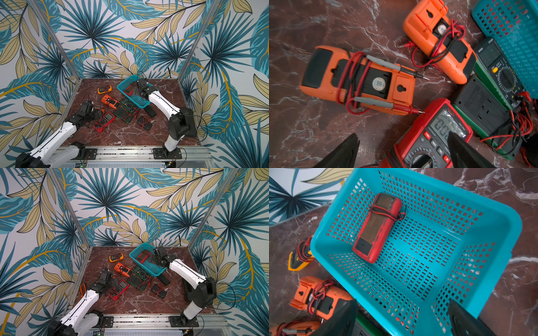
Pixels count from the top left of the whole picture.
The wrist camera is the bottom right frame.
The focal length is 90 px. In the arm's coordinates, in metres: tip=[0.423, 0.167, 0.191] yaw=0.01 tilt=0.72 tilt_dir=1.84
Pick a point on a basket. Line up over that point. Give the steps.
Basket: pixel (501, 215)
Going straight down, the gripper lands at: (415, 285)
Gap right in the picture ≈ 0.149 m
Gap up in the picture ≈ 0.114 m
Picture right, in the arm's axes = (cos(yaw), sin(yaw)) = (cos(0.01), sin(0.01)) = (1.000, 0.010)
Picture up, in the arm's axes = (-sin(yaw), cos(yaw)) = (-0.010, 1.000)
Move = gap right × picture right + gap up × picture up = 0.149 × (1.000, 0.010) + 0.114 × (-0.010, 1.000) = (0.148, 0.115) m
Target = tip + move = (0.423, 0.167) + (0.148, 0.115) = (0.571, 0.282) m
Distance to move = √(0.148² + 0.115²) = 0.187 m
Already lined up (within 0.02 m)? 0.187 ≥ 0.02, so no
